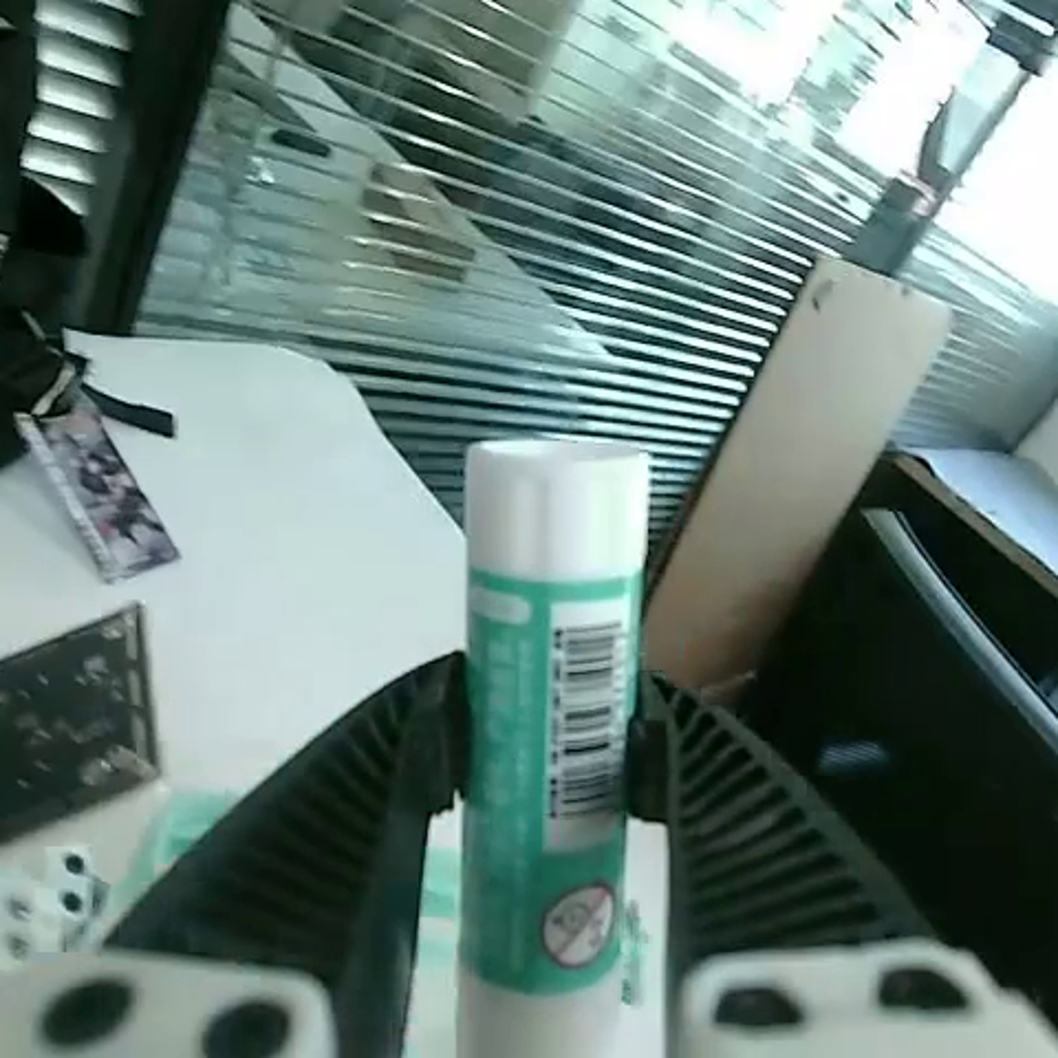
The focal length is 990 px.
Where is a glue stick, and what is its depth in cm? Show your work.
Pixel: (556, 532)
Endpoints: (469, 747), (628, 749)
Size in pixels = √((628 - 469)² + (749 - 747)²) = 159 px
Actual size ≈ 2.0 cm
Depth = focal length · actual size / size in pixels = 990 · 2.0 / 159 = 12.5 cm
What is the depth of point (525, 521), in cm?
11.7
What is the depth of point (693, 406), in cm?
122.5
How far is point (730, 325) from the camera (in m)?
1.171
